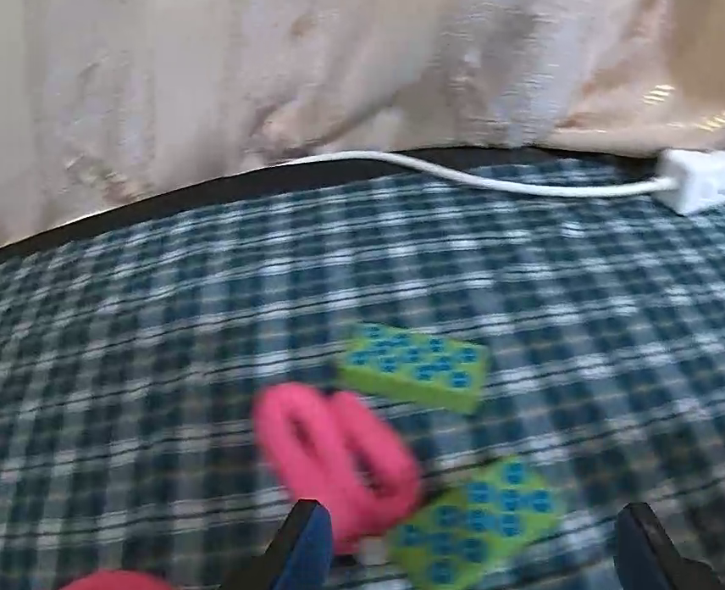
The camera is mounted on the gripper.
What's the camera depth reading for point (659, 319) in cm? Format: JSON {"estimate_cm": 25.1}
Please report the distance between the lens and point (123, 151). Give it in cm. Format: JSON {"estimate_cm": 39.3}
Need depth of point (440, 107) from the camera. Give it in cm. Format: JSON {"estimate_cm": 37.7}
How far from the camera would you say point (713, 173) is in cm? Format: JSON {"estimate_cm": 32.2}
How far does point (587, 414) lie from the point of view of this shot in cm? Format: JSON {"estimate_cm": 20.8}
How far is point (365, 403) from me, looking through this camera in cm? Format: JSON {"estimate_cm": 22.8}
